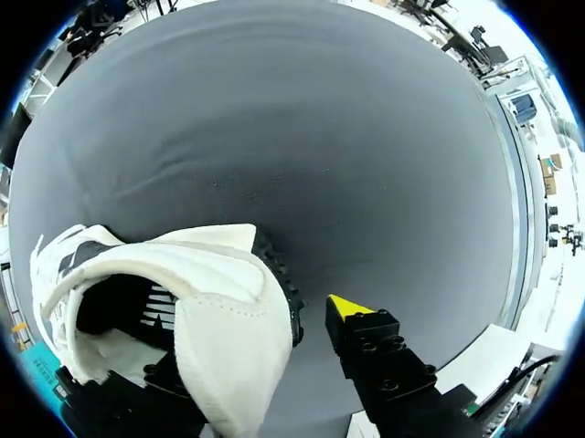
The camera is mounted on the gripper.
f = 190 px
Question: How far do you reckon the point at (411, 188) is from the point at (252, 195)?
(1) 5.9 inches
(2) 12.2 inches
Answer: (1) 5.9 inches

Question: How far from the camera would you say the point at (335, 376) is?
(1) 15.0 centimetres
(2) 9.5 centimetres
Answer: (1) 15.0 centimetres

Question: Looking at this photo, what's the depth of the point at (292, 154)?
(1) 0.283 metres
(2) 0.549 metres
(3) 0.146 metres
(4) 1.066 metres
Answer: (3) 0.146 metres

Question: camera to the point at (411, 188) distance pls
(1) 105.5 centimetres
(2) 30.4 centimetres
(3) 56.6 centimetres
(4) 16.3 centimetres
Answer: (4) 16.3 centimetres

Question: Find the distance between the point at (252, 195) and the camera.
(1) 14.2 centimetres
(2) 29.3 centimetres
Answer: (1) 14.2 centimetres

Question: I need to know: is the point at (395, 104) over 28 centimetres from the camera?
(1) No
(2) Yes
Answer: (1) No

